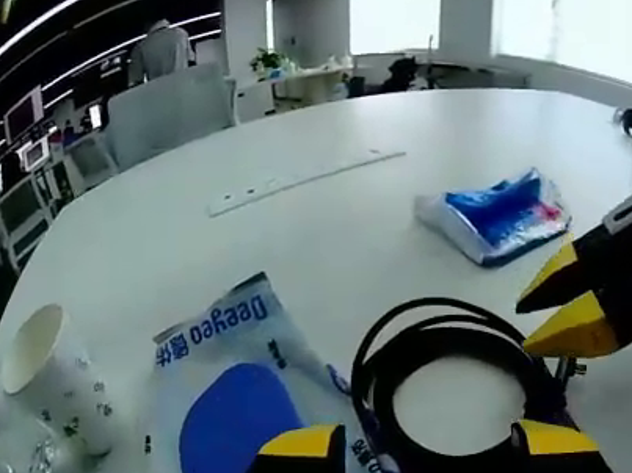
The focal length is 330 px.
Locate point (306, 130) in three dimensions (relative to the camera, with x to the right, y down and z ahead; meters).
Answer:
(-0.030, -0.226, 0.694)

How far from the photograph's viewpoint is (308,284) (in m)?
0.254

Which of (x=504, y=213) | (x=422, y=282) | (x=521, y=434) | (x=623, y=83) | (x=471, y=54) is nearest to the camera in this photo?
(x=521, y=434)

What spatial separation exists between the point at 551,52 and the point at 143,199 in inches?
104.20

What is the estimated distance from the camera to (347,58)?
3.246 m

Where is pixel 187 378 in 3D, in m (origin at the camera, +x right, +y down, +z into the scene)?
(-0.086, 0.082, 0.185)

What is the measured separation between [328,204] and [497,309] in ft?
0.722

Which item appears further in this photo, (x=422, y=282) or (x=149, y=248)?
(x=149, y=248)

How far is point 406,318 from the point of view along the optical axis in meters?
0.205

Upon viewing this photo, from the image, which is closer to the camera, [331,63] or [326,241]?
[326,241]

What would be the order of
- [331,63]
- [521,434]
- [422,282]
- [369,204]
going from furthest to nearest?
[331,63] → [369,204] → [422,282] → [521,434]

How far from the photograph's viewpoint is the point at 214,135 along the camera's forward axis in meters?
0.866

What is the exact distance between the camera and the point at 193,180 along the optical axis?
0.546 meters

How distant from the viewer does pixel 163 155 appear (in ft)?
2.694

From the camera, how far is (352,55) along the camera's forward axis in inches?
121.54

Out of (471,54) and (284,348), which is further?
(471,54)

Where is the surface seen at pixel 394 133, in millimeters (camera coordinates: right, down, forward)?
(133, -191, 579)

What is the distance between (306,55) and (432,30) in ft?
9.304

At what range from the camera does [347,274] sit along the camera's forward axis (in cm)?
25.5

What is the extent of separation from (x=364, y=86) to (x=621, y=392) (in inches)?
108.48

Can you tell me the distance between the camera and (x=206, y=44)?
4637 mm

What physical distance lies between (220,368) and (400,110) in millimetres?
750

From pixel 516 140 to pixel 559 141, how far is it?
0.343ft
